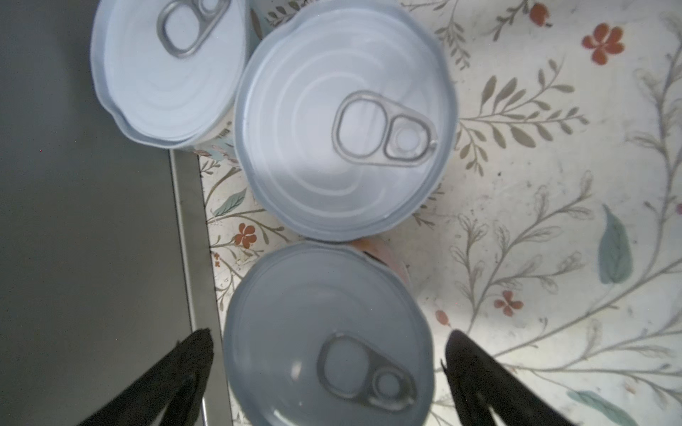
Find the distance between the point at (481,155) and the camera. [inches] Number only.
4.9
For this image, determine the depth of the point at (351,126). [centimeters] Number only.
7.9
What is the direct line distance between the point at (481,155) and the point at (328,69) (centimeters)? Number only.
9.4
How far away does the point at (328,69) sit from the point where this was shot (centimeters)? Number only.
7.9
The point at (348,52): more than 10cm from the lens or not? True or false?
false
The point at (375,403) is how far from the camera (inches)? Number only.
3.1
